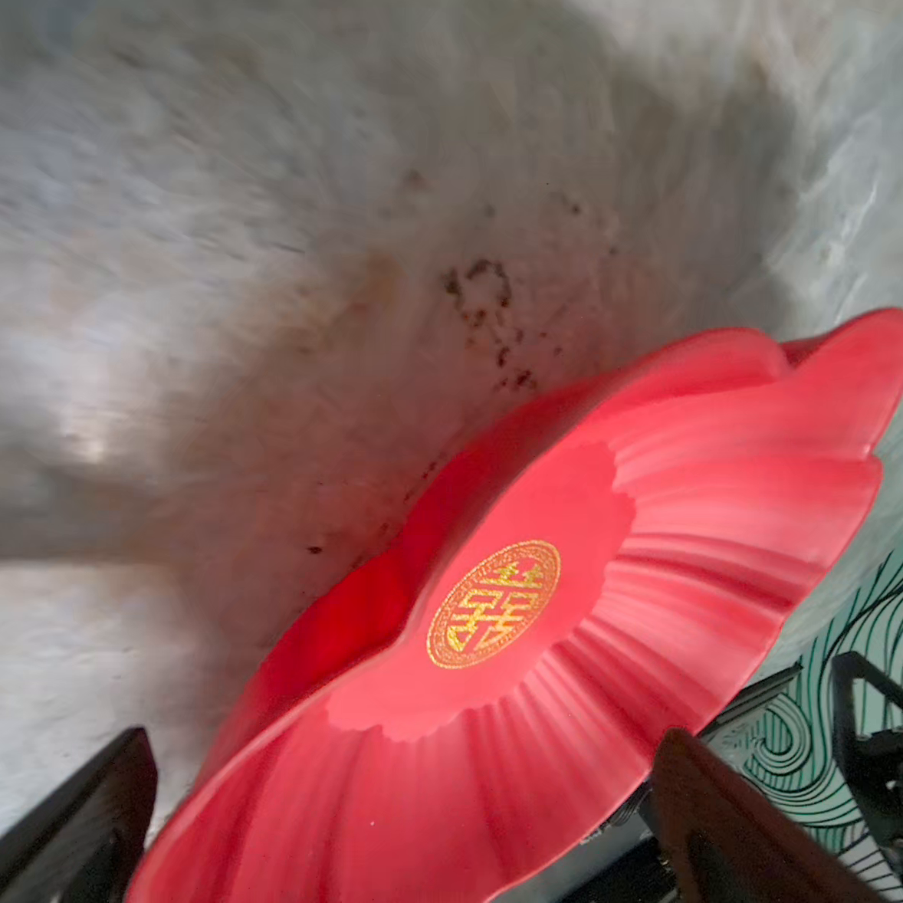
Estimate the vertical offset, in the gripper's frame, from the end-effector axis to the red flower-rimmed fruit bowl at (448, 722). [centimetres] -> 8.2 centimetres down.
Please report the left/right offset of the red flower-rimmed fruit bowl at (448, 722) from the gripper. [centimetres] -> 1.8 centimetres to the right.
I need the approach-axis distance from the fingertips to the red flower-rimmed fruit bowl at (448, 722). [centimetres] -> 7.0 centimetres.
